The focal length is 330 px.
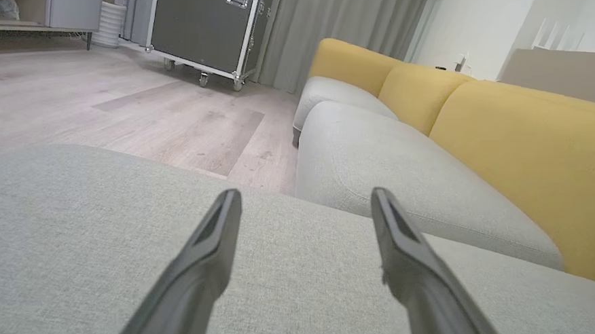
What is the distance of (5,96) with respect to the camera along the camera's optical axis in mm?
1350

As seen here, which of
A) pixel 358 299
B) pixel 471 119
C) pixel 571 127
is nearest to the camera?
pixel 358 299

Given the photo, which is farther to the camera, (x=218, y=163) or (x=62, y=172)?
(x=218, y=163)

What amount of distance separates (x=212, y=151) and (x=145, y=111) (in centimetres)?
49.0

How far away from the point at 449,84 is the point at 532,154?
2.643ft

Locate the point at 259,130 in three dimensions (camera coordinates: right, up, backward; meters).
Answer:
(-0.224, 0.217, -1.993)

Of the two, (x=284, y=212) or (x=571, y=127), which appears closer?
(x=284, y=212)

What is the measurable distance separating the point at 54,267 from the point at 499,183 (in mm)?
1163

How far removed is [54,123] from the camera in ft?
4.136

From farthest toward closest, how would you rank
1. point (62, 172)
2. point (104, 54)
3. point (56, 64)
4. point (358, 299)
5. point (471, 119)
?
point (104, 54)
point (56, 64)
point (471, 119)
point (62, 172)
point (358, 299)

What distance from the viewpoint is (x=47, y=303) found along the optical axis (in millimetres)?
201

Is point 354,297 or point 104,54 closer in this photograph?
point 354,297

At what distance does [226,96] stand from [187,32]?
0.531 m

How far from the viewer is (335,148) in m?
0.893

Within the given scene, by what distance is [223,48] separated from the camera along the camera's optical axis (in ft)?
8.122

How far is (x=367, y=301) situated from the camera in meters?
0.283

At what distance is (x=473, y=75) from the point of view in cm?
202.8

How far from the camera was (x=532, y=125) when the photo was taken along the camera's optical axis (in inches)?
39.34

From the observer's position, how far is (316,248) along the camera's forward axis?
339 mm

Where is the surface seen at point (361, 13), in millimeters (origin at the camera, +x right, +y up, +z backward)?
(650, 1571, -3402)

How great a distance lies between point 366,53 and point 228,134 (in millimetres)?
1568

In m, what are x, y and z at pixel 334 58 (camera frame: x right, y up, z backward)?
(0.308, 0.903, -2.775)

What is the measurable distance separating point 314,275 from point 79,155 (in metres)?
0.316
